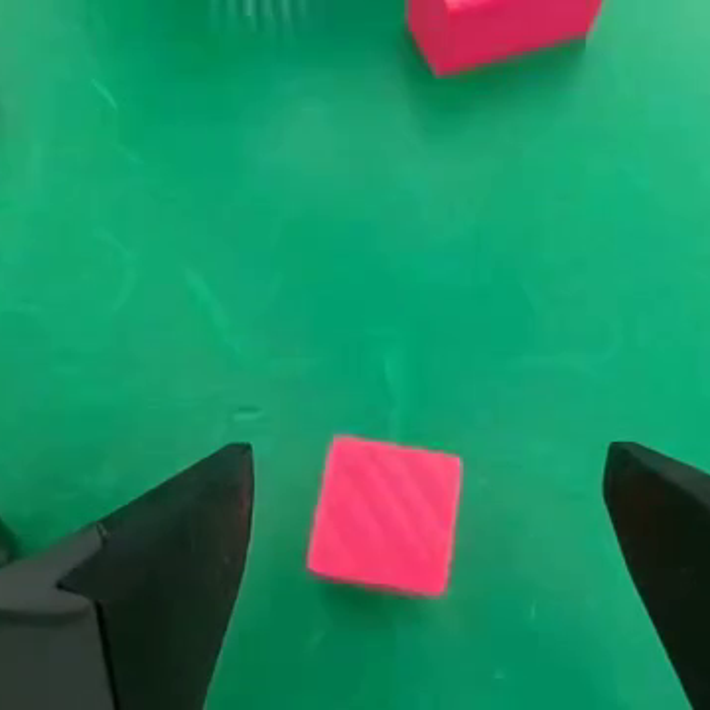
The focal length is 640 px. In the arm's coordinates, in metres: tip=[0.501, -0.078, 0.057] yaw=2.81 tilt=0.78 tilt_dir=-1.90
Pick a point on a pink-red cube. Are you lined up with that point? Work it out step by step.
Pink-red cube: pixel (389, 515)
Where the gripper would land if lowered vertically: (424, 494)
Offset right in the image ≈ -0.007 m
Offset up in the image ≈ -0.004 m
Image right, in the arm's axes = (cos(yaw), sin(yaw)) = (cos(2.81), sin(2.81)) = (-0.946, 0.326)
Image up, in the arm's axes = (-sin(yaw), cos(yaw)) = (-0.326, -0.946)
Move = offset right · image right + offset up · image up = -0.007 · (-0.946, 0.326) + (-0.004) · (-0.326, -0.946) = (0.008, 0.002) m
Target = tip + move = (0.501, -0.078) + (0.008, 0.002) = (0.509, -0.076) m
Length of the move = √(0.008² + 0.002²) = 0.008 m
Lined up (within 0.02 m)? 0.008 < 0.02, so yes
